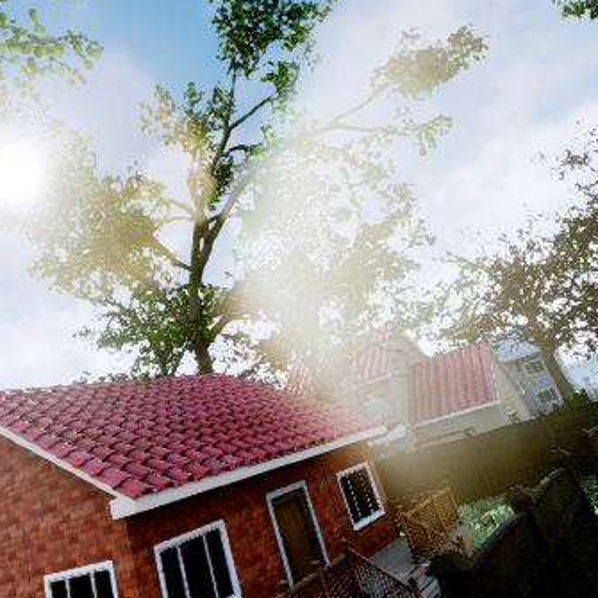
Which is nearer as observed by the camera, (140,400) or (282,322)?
(140,400)

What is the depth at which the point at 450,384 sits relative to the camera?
37151 mm

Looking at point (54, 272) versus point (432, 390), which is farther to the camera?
point (432, 390)

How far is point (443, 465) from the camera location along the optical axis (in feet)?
87.2

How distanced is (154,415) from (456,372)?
26.6 meters

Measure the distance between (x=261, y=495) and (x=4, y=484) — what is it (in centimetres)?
562

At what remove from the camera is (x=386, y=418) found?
3696 centimetres

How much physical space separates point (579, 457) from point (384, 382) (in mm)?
13920

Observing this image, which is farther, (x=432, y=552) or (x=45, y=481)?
(x=432, y=552)

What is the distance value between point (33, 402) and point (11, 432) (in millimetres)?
1850

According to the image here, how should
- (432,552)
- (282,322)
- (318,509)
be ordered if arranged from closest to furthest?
(432,552) < (318,509) < (282,322)

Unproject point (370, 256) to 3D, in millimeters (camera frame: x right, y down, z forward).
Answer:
(4329, -3025, 37867)

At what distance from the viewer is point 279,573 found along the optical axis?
1346cm

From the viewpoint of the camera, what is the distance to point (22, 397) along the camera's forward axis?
14.0 meters

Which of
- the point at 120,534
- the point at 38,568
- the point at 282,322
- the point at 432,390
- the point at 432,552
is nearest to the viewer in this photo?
the point at 120,534

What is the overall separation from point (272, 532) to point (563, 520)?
22.1 ft

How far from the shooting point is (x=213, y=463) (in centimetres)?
1220

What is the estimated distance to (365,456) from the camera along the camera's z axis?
61.3 ft

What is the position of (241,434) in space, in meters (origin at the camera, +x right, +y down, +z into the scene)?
(-1.49, 3.13, 14.46)

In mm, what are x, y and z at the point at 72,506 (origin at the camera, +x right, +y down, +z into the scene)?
(-4388, 3851, 11222)

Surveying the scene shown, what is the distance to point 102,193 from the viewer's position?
26.1 metres

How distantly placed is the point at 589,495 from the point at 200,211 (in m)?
19.2

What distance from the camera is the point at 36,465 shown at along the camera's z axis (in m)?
11.9
